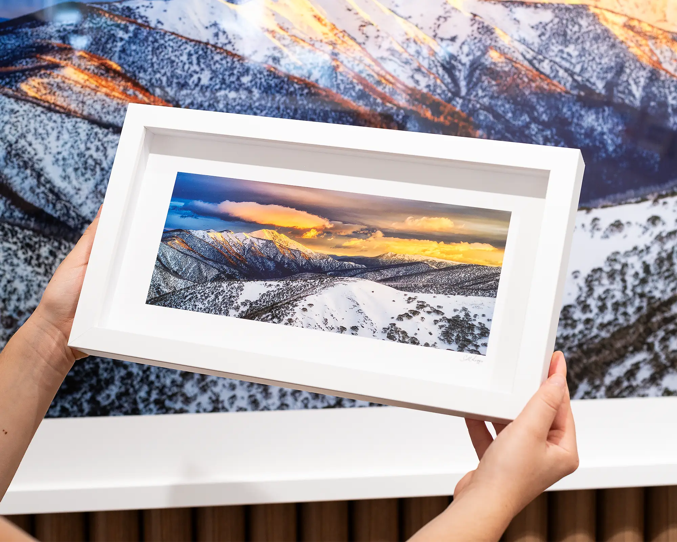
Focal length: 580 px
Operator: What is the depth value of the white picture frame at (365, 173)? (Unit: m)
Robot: 0.51 m
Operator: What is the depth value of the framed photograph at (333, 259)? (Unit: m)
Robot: 0.52 m
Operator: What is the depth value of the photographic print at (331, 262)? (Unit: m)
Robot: 0.52 m
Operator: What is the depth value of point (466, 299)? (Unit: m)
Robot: 0.50 m
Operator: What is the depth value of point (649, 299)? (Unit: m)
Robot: 0.71 m
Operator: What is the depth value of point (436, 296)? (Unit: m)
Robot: 0.50 m
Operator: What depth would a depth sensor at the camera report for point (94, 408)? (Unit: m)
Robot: 0.71 m
